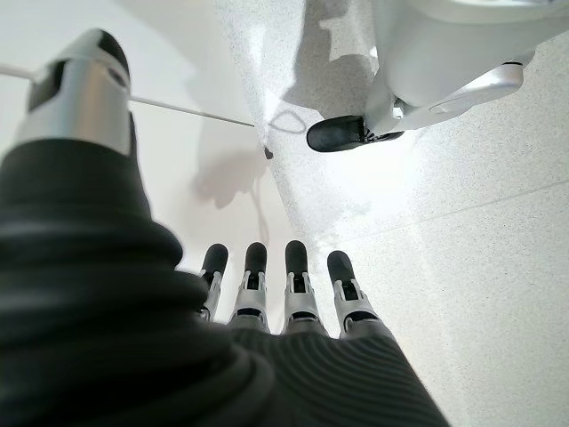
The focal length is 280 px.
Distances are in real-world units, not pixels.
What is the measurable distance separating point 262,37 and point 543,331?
2.677 ft

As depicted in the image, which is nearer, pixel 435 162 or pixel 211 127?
pixel 211 127

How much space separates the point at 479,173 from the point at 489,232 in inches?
4.78

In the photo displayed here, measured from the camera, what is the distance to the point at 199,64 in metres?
0.310

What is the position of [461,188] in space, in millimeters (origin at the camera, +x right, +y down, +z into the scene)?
(380, -20, 554)

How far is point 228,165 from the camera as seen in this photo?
301 millimetres

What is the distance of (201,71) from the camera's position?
1.004ft

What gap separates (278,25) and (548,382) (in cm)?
91.8

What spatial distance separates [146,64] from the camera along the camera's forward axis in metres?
0.197

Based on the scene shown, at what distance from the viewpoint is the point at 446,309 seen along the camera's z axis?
59.9cm

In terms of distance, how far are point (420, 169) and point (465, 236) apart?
0.163m

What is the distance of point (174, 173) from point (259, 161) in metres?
0.266

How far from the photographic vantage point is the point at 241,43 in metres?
0.541

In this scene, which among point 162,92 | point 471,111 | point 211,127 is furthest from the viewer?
point 471,111

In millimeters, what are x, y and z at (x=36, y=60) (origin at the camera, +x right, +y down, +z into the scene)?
(-92, -56, 115)

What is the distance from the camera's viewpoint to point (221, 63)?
400 millimetres

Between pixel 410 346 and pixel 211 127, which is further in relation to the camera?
pixel 410 346

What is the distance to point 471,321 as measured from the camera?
0.598 meters

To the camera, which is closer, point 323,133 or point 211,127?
point 211,127

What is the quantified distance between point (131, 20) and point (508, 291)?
764mm

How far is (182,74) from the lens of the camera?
10.04 inches

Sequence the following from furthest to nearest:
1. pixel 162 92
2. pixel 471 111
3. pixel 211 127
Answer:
pixel 471 111
pixel 211 127
pixel 162 92

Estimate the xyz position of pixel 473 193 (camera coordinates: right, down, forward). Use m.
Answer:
(0.402, -0.009, 0.553)
